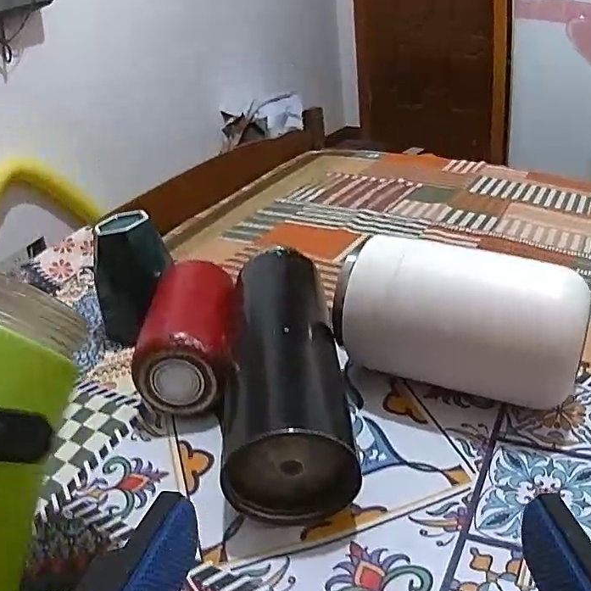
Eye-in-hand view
**Seen by the camera, which item is not farther left, the dark green cup at <128, 280> or the white cup at <465, 318>?**
The white cup

**Suppose the dark green cup at <128, 280> slid a tiny bit left within the picture. Would its on-screen distance from the white cup at <465, 318> grow?**
Yes

**Of the right or left border of the picture, which does the red cup at <186, 343> sit away from?**
Right

**Which side of the red cup at <186, 343> needs a block so the black cup at <283, 377> can't slide sideways into it, left or right, from the camera's view?**
Right

